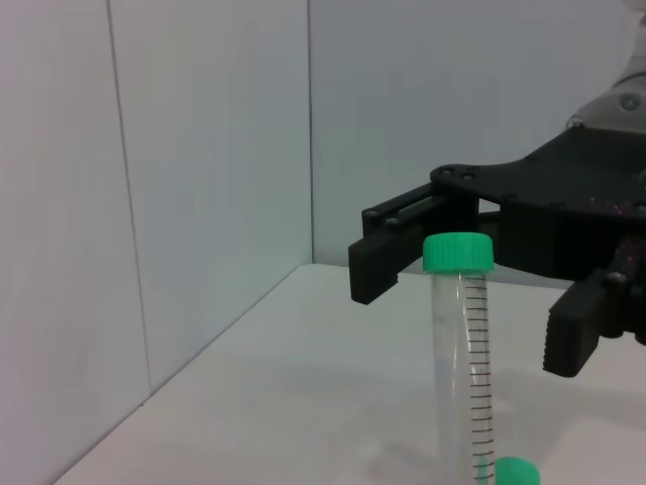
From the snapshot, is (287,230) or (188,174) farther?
(287,230)

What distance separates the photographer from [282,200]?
76.3 cm

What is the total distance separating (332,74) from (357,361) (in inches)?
15.19

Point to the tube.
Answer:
[466, 354]

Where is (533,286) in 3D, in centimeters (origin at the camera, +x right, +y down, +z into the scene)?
(27.7, 5.2, 79.1)

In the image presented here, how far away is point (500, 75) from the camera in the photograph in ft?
2.40

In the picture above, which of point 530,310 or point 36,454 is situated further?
point 530,310

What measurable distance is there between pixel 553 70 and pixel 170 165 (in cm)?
45.6

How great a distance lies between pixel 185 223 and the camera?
1.849ft

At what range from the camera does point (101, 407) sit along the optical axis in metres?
0.48

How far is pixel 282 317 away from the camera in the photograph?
0.70 meters

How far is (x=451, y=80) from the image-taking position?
2.460 ft

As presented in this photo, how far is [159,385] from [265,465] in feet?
0.49

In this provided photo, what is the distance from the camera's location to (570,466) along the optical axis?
1.478 ft

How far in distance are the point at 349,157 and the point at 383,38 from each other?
153mm

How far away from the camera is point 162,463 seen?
1.497 feet

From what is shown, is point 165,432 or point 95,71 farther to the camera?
point 165,432

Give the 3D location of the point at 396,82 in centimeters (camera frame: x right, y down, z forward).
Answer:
(10.0, -20.4, 77.2)
